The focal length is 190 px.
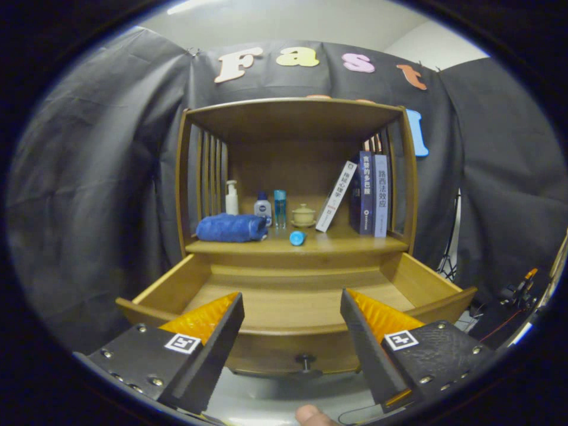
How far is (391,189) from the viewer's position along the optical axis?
47.5 cm

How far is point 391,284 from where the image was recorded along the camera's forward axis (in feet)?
1.303

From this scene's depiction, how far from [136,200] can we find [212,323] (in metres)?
0.807

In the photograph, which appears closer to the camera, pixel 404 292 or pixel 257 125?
pixel 404 292

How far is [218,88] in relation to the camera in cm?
75.2

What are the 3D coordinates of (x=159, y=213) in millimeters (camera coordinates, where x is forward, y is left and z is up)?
(756, 570, 5)

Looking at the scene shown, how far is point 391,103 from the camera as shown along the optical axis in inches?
28.03

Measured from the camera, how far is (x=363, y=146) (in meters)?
0.686

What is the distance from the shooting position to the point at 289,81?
0.731 meters

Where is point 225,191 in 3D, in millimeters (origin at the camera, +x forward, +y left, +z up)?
(669, 209, 87)

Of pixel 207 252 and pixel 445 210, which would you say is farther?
pixel 445 210

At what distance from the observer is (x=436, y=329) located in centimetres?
5.6

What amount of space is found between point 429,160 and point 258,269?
3.158 ft

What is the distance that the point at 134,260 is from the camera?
610 millimetres

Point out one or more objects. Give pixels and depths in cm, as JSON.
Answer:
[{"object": "small blue cylinder", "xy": [297, 238], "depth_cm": 44.4}, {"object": "slim blue bottle", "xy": [280, 208], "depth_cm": 65.7}, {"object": "drawer", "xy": [295, 307], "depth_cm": 35.0}, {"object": "countertop", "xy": [336, 241], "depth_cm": 46.6}, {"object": "open cabinet", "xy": [295, 112], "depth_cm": 44.2}, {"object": "little lidded pot", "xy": [303, 215], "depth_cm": 63.7}]

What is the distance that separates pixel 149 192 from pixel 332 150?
0.813m

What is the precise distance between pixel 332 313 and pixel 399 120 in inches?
21.38

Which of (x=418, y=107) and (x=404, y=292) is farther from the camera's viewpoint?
(x=418, y=107)
